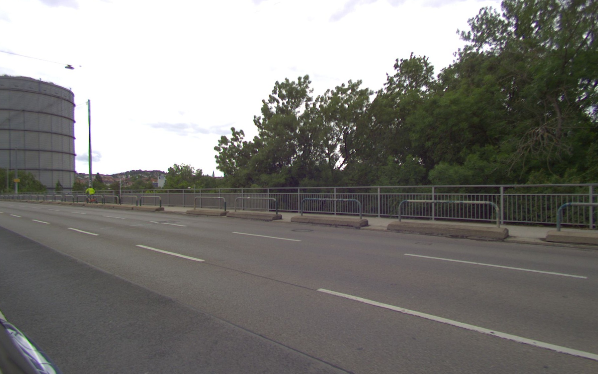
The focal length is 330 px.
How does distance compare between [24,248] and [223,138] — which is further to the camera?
[223,138]

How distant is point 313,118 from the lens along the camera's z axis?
65.3ft

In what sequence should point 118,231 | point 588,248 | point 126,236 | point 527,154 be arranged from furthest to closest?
1. point 527,154
2. point 118,231
3. point 126,236
4. point 588,248

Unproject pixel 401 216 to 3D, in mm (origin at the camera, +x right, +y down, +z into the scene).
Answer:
(4199, 1163, 13581)

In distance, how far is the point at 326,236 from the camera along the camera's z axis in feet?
33.5

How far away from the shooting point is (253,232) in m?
11.1

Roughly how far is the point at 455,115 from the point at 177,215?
16.1m

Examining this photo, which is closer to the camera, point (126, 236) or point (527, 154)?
point (126, 236)

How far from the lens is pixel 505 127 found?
50.3 feet

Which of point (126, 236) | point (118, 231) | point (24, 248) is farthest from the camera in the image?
point (118, 231)

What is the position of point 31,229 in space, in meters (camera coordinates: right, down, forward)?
(-10.42, 1.61, 12.78)

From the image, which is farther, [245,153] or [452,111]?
[245,153]

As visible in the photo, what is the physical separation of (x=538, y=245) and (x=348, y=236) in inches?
183

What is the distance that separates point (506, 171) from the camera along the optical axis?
45.3ft

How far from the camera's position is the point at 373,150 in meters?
33.0

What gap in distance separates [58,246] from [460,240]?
1078 cm

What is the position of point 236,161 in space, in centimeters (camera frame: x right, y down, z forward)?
(-441, -174, 2320)

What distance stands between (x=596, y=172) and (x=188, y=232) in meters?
14.8

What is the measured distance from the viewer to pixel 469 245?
8.28 m

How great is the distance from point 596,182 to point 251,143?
20.2 metres

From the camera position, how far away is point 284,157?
65.0ft

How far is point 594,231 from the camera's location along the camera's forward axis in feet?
30.9

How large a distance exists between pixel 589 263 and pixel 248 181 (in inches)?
703
